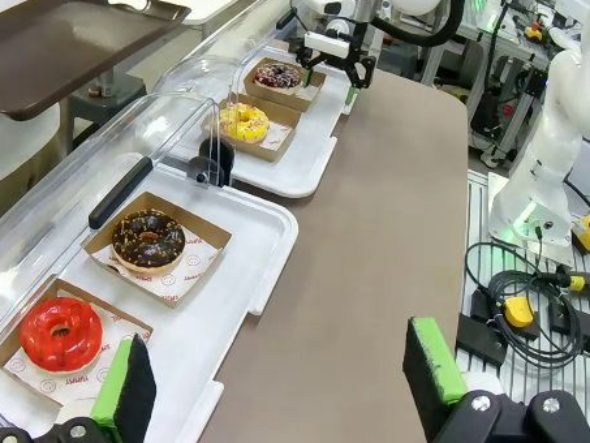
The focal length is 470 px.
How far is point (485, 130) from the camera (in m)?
2.515
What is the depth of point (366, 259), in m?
0.638
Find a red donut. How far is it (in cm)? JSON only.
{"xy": [61, 330], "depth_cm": 47.3}
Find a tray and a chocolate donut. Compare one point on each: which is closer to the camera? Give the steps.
Tray: pixel (192, 339), depth ≈ 51.6 cm
Chocolate donut: pixel (149, 241), depth ≈ 57.9 cm
Compare the depths: 51.6 < 57.9
Answer: tray
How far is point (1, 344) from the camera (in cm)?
45.7
